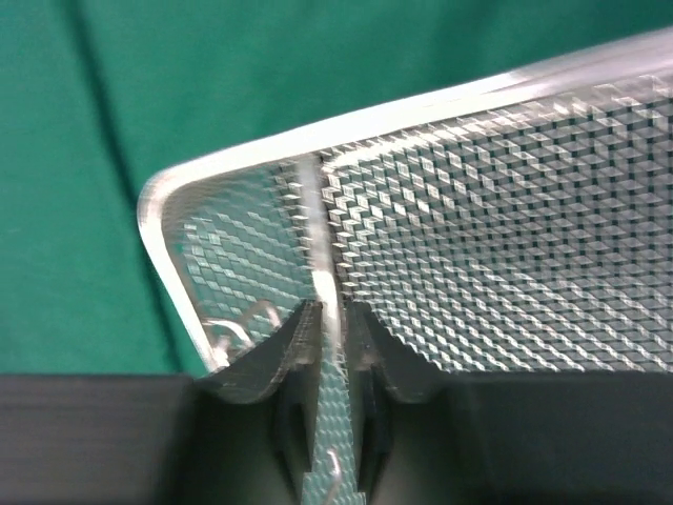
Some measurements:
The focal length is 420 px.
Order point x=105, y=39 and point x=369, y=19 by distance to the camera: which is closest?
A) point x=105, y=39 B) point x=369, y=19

B

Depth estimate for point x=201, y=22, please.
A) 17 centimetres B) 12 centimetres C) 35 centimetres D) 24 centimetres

A

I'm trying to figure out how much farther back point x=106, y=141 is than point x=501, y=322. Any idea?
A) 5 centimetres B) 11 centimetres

A

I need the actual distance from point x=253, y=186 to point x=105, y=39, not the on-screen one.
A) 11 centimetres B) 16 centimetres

A

